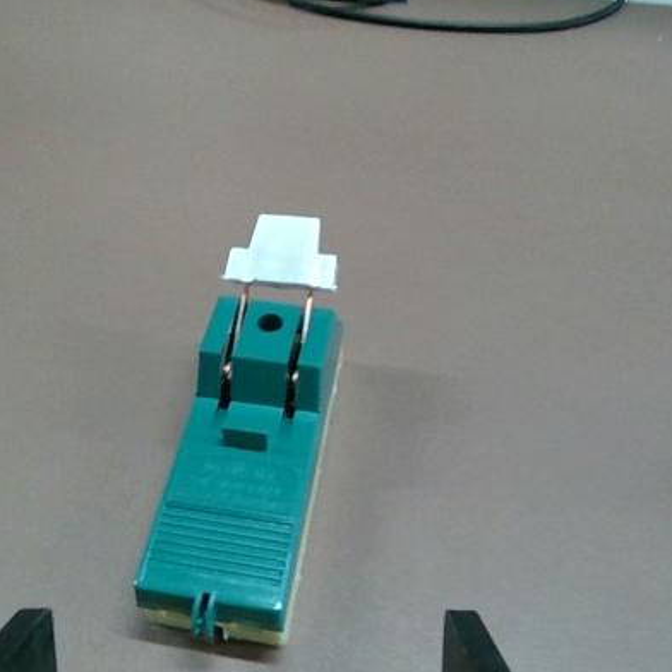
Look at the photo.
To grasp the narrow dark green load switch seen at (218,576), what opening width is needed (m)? 0.044 m
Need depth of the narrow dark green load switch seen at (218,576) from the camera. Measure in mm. 186 mm
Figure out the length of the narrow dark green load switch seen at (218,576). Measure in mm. 141 mm
